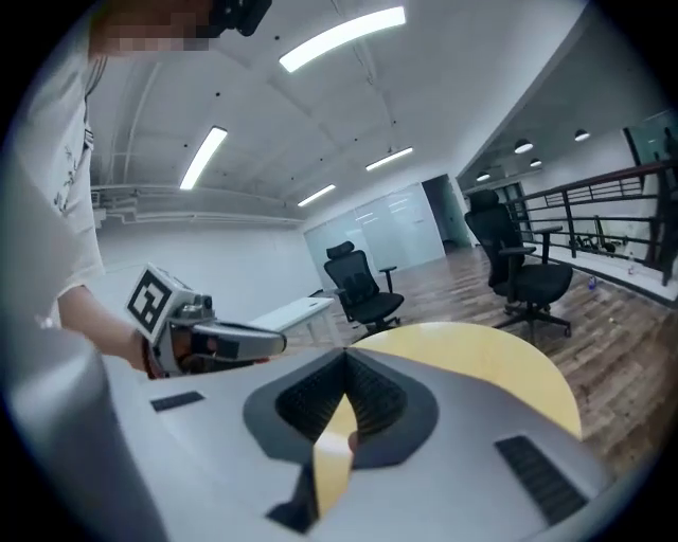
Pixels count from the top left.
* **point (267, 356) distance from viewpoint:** 0.5 ft
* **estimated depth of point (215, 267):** 8.9 ft
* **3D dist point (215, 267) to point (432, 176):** 18.7 ft
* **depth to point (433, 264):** 12.3 ft
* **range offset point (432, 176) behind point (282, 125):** 4.7 ft
